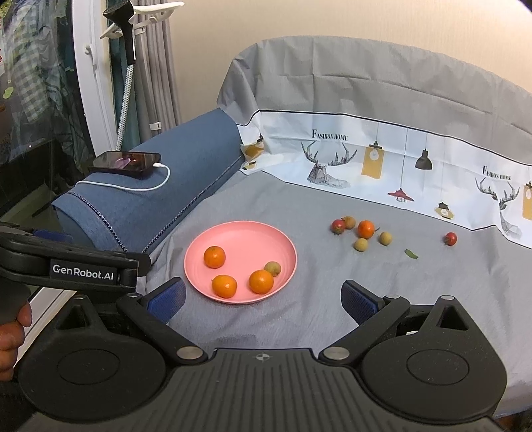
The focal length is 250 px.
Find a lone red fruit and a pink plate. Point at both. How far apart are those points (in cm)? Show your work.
Lone red fruit: at (451, 238), depth ~ 46.0 cm
Pink plate: at (246, 239), depth ~ 50.0 cm
Difference in the image plane ~ 47.1 cm
Depth difference = 50.0 - 46.0 = 4.0 cm
Distance = sqrt(difference in the image plane**2 + depth difference**2) = sqrt(47.1**2 + 4.0**2) = 47.3 cm
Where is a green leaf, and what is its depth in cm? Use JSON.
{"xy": [411, 254], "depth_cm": 45.5}
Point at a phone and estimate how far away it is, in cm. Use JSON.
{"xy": [128, 162], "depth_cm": 43.7}
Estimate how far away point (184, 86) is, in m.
1.052
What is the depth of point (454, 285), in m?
0.375
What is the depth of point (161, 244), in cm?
46.2
